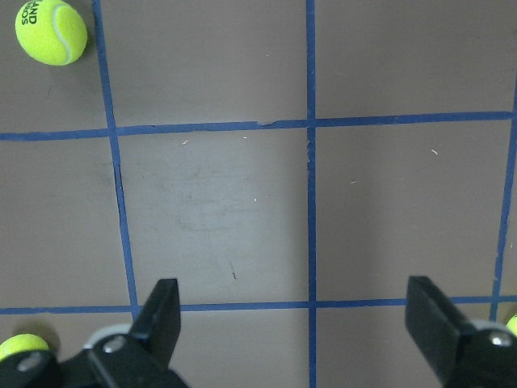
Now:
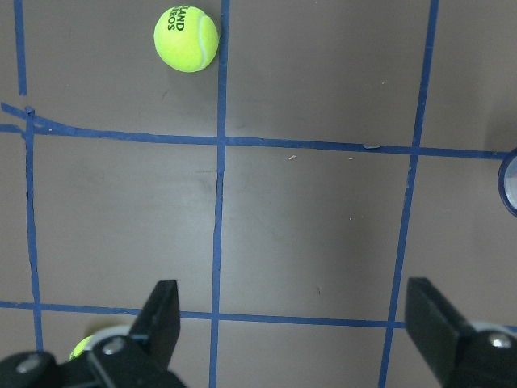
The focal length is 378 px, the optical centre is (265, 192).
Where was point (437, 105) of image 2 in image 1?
[327, 73]
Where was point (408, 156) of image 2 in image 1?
[305, 129]
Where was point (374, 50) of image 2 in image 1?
[253, 22]
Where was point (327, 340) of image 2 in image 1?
[251, 325]
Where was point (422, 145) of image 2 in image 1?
[318, 117]
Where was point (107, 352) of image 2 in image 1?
on the gripper
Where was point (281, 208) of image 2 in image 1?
[183, 194]
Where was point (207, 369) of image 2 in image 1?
hidden
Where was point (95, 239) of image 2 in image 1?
[6, 242]
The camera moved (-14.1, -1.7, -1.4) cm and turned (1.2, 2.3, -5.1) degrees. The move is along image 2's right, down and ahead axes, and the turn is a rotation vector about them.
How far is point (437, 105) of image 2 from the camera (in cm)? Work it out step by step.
In image 1: (327, 73)
Lens distortion: small
Without the rotation = (327, 73) rotated by (-1.2, -2.3, 5.1) degrees = (321, 88)
Shift in x = 321 − 437 = -116 px
Pixels from centre = 321 − 265 = 56 px
Depth = (focal length × move right − pixels from centre × move ahead) / shift = (378 × (-14.1) − 56 × (-1.4)) / (-116) = (-5329.8 − (-78.4)) / (-116) = -5251.4 / (-116) = 45.3 cm
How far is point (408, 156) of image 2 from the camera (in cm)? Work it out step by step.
In image 1: (305, 129)
Lens distortion: small
Without the rotation = (305, 129) rotated by (-1.2, -2.3, 5.1) degrees = (295, 140)
Shift in x = 295 − 408 = -113 px
Pixels from centre = 295 − 265 = 30 px
Depth = (focal length × move right − pixels from centre × move ahead) / shift = (378 × (-14.1) − 30 × (-1.4)) / (-113) = (-5329.8 − (-42)) / (-113) = -5287.8 / (-113) = 46.8 cm
